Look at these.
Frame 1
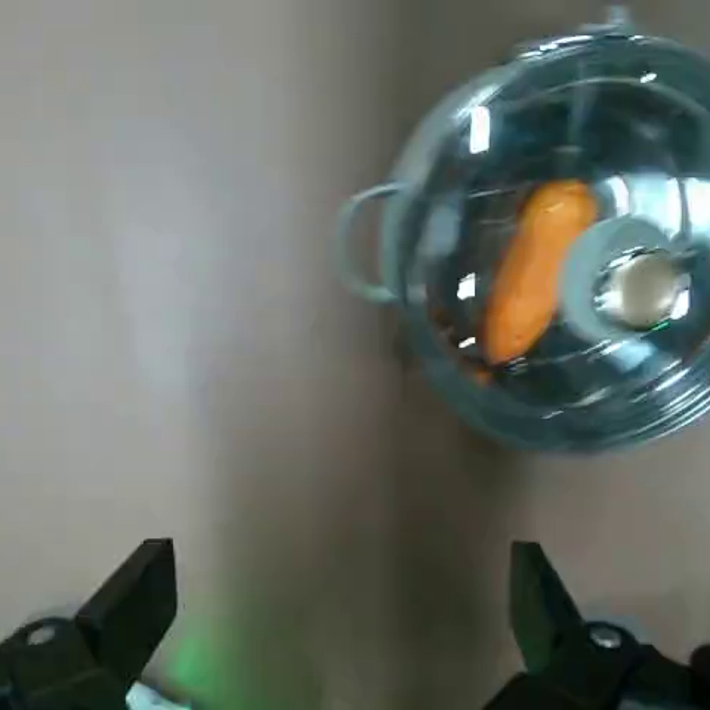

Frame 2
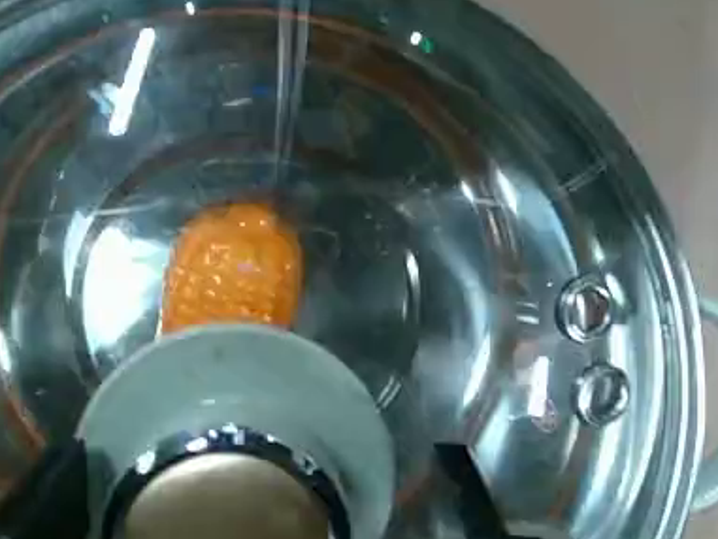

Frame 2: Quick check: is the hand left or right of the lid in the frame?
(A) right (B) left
(A) right
